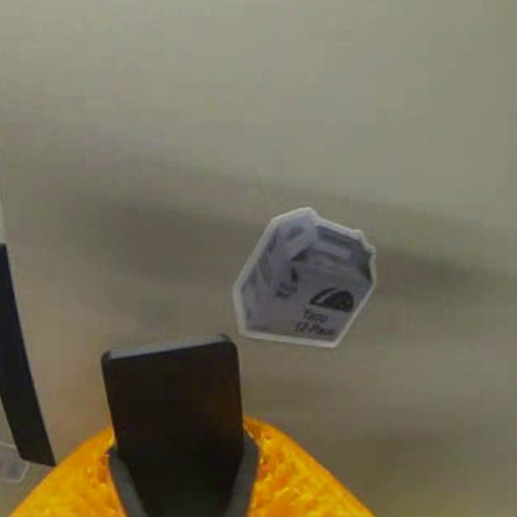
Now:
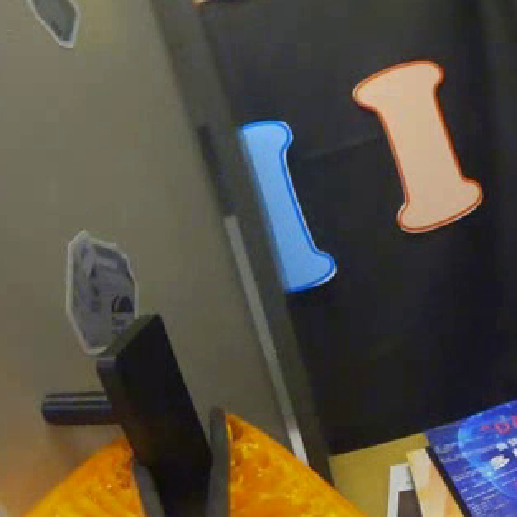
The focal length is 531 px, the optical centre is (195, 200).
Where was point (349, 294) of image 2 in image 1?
hidden
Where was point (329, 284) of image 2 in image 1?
hidden
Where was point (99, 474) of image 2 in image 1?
on the gripper
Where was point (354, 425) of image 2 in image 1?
hidden
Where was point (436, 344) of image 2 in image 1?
out of view
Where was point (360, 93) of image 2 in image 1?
out of view
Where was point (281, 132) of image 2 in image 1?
hidden
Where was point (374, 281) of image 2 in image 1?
hidden
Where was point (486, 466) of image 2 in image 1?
out of view
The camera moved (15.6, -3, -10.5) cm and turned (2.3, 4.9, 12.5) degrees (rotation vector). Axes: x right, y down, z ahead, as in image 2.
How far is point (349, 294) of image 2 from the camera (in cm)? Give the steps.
In image 1: hidden, so can't triangulate
Depth: about 85.6 cm
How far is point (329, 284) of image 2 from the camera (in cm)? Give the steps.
In image 1: hidden, so can't triangulate
Depth: about 85.4 cm
